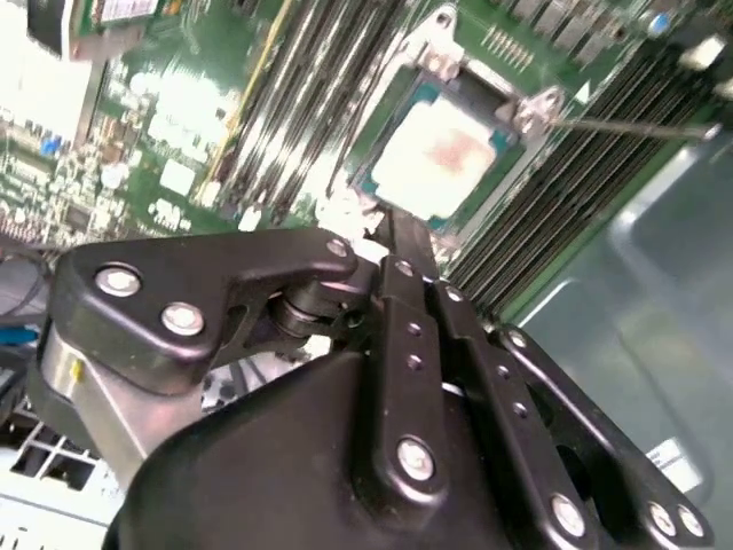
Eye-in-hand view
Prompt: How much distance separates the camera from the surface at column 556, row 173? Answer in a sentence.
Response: The surface at column 556, row 173 has a depth from the camera of 20.5 cm.

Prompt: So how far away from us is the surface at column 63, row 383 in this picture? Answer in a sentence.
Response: The depth at the surface at column 63, row 383 is 7.2 cm.

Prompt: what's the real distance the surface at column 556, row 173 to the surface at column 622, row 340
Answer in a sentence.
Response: Between the surface at column 556, row 173 and the surface at column 622, row 340, the distance is 7.8 cm.

